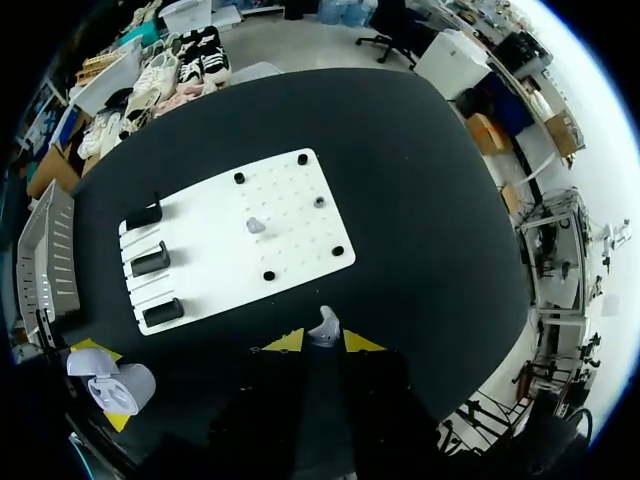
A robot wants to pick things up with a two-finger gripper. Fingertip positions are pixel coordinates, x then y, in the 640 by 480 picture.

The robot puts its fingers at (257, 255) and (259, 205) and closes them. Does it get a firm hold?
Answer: Yes

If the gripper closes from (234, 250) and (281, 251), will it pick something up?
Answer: No

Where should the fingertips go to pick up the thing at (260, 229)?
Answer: [[246, 243], [267, 217]]

